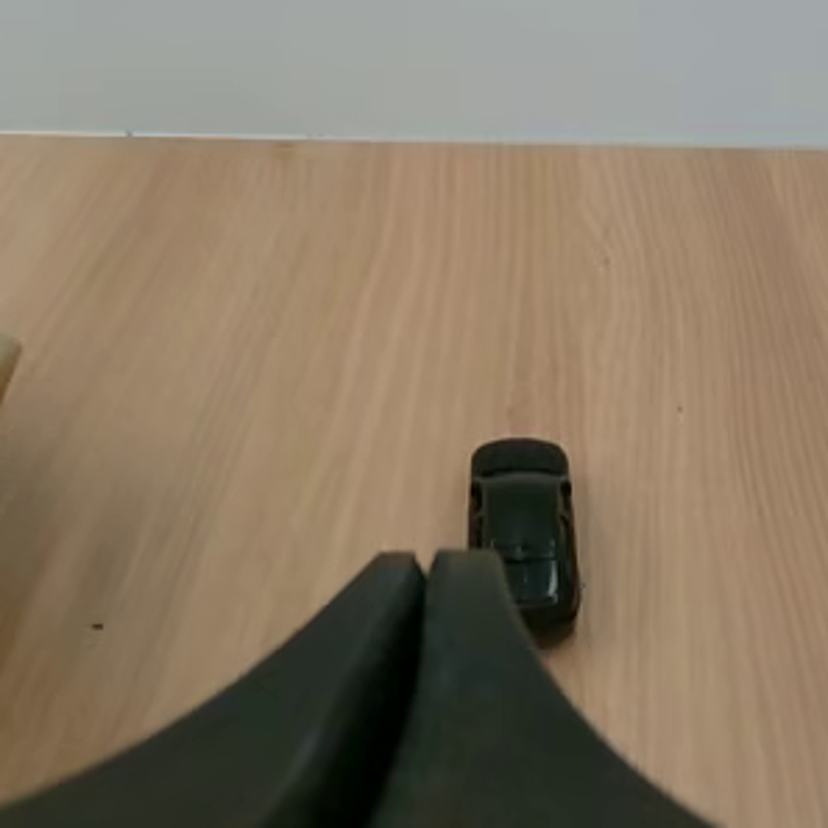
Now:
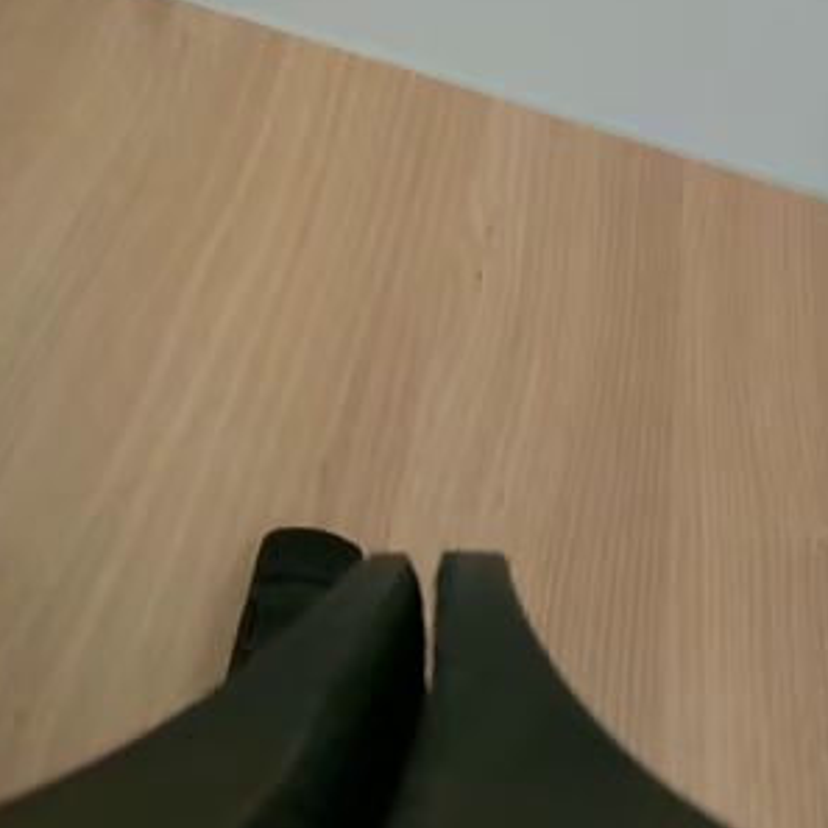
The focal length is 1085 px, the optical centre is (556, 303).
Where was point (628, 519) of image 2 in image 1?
[803, 400]
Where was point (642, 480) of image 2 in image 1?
[806, 371]
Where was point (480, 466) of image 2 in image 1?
[652, 387]
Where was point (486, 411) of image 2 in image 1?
[644, 348]
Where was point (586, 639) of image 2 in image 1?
[795, 491]
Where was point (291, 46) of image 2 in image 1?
[398, 149]
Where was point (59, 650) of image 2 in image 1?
[317, 576]
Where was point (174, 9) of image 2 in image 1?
[296, 148]
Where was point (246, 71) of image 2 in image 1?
[366, 172]
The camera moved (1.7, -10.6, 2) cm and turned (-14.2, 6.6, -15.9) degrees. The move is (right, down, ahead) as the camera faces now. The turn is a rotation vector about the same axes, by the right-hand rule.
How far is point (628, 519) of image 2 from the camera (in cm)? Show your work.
Same point in image 1: (803, 400)
Lens distortion: small
With the camera's turn undone = (803, 400) rotated by (14.2, -6.6, 15.9) degrees = (677, 179)
Disparity in y = 179 − 519 = -340 px
Pixels from centre = 179 − 303 = -124 px
Depth = (focal length × move down − pixels from centre × move ahead) / disparity = (1085 × (-10.6) − (-124) × 2) / (-340) = (-11501 − (-248)) / (-340) = -11253 / (-340) = 33.1 cm
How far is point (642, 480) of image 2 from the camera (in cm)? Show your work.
Same point in image 1: (806, 371)
Lens distortion: small
With the camera's turn undone = (806, 371) rotated by (14.2, -6.6, 15.9) degrees = (689, 153)
Disparity in y = 153 − 480 = -327 px
Pixels from centre = 153 − 303 = -150 px
Depth = (focal length × move down − pixels from centre × move ahead) / disparity = (1085 × (-10.6) − (-150) × 2) / (-327) = (-11501 − (-300)) / (-327) = -11201 / (-327) = 34.3 cm
